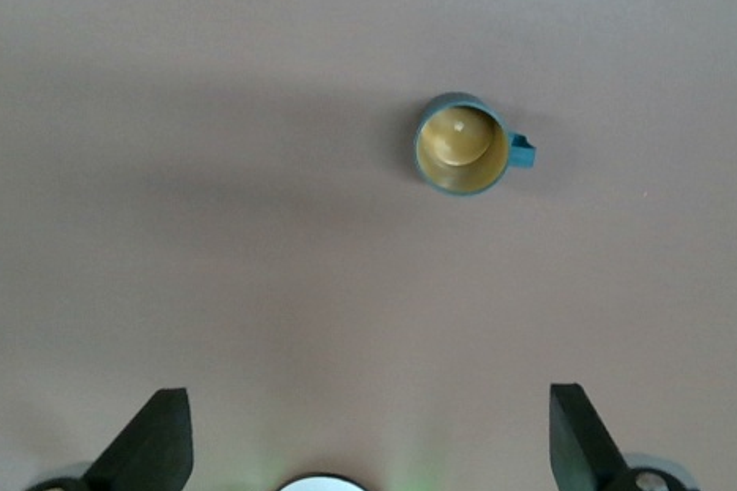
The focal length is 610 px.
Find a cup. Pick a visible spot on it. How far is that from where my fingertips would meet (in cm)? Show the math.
Where the fingertips would meet: at (370, 397), depth ≈ 16.4 cm
Cup: at (464, 147), depth ≈ 59.1 cm
Ahead = object depth − fingertip depth = 59.1 − 16.4 = 42.7 cm
Right of the fingertips ≈ 6.3 cm
Down from the fingertips ≈ -8.6 cm
Distance = √(ahead² + right² + down²) = √(42.7² + 6.3² + (-8.6)²) = 44.0 cm
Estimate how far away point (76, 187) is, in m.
0.64
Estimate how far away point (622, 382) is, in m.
0.67
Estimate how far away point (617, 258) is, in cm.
63.5
